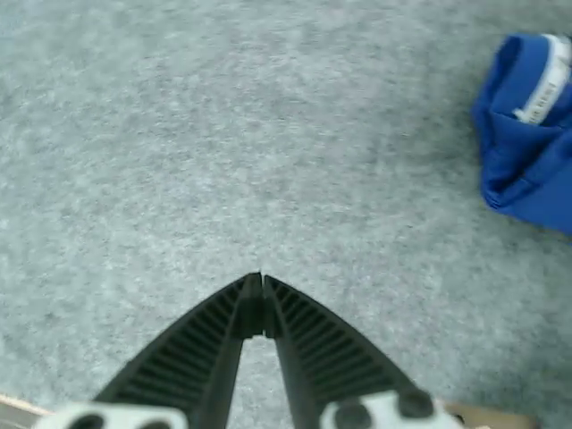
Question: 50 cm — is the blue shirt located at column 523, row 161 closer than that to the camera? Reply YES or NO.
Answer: YES

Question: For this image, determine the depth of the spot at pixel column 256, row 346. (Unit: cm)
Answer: 27.9 cm

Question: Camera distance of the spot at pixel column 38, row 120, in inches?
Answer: 11.8 in

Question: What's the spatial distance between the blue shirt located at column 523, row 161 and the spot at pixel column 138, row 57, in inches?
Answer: 9.8 in

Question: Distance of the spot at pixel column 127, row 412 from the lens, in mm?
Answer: 74 mm

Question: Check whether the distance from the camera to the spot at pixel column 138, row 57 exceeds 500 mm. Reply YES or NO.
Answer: NO

